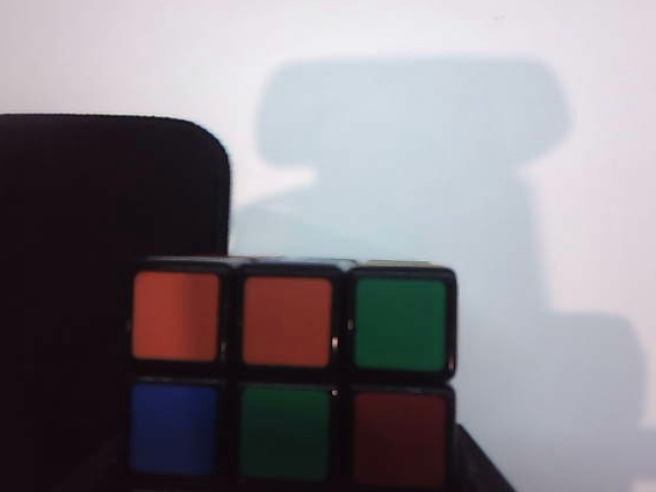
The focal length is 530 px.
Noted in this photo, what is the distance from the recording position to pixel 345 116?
148 millimetres

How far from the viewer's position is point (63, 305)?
152 mm

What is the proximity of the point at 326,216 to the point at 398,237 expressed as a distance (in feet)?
0.069

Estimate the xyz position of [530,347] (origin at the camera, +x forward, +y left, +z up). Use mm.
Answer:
(144, -55, -28)

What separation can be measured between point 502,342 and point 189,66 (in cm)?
11.7

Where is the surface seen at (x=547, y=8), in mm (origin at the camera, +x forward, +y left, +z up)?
(143, -60, 65)

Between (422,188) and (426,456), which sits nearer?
(426,456)

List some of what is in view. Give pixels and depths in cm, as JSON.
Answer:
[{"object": "cube", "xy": [290, 382], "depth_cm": 9.0}]

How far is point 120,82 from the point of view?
154 millimetres

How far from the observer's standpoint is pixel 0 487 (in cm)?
15.4

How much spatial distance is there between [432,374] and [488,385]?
64 mm

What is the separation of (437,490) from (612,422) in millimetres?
80

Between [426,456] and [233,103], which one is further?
[233,103]

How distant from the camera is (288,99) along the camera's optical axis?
0.150 meters

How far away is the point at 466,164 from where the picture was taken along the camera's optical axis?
145 millimetres

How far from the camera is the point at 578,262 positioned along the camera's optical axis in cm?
14.2

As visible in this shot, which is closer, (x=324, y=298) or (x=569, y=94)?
(x=324, y=298)

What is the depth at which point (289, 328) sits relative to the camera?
90 mm
